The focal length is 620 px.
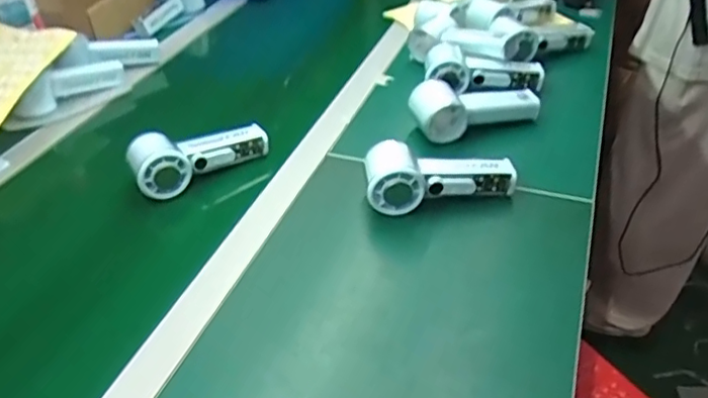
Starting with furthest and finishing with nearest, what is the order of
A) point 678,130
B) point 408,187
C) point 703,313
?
point 703,313 > point 678,130 > point 408,187

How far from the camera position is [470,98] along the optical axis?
0.741 metres

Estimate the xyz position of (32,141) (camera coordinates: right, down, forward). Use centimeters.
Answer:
(-42.3, -7.5, 81.5)

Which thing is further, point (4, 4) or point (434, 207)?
point (4, 4)

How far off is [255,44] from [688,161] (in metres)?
0.880

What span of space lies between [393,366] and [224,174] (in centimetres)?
35.4

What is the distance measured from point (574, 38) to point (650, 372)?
808mm

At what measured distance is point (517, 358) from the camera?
0.491 m

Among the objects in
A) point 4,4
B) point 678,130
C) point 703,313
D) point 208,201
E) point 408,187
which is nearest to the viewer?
point 408,187

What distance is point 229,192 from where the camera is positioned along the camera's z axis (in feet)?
2.485

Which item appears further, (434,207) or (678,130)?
(678,130)

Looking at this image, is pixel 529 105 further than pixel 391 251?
Yes

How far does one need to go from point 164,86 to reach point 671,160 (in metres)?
0.870

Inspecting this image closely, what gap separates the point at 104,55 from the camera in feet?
3.102

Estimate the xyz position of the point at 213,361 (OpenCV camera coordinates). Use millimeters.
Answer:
(-110, 127, 485)

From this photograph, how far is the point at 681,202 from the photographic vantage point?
3.834ft

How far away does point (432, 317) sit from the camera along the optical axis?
522mm

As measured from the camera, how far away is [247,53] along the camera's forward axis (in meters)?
1.329

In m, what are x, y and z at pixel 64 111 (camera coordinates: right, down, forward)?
(-0.412, -0.124, 0.879)

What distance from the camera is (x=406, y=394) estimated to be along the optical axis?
1.555 feet

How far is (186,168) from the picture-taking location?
0.690 metres

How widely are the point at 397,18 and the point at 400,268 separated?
664 millimetres

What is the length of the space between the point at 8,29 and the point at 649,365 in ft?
4.589
